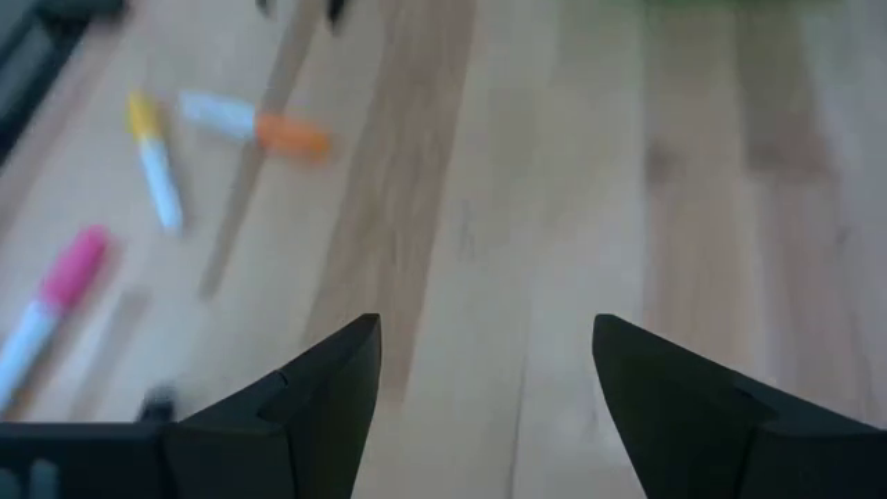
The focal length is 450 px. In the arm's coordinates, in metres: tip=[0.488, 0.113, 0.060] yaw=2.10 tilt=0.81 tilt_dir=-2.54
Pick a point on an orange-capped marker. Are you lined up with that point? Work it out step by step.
Orange-capped marker: at (257, 125)
Where the gripper would land, going straight down: (485, 376)
Offset right in the picture: about -0.109 m
Offset up in the picture: about 0.119 m
Picture right, in the arm's axes = (cos(yaw), sin(yaw)) = (cos(2.10), sin(2.10)) = (-0.505, 0.863)
Picture up, in the arm's axes = (-sin(yaw), cos(yaw)) = (-0.863, -0.505)
Move = offset right * picture right + offset up * picture up = -0.109 * (-0.505, 0.863) + 0.119 * (-0.863, -0.505) = (-0.048, -0.154) m
New position = tip + move = (0.488, 0.113) + (-0.048, -0.154) = (0.440, -0.041) m
Distance to move = sqrt((-0.048)^2 + (-0.154)^2) = 0.161 m
Lined up (within 0.02 m)? 0.161 >= 0.02, so no
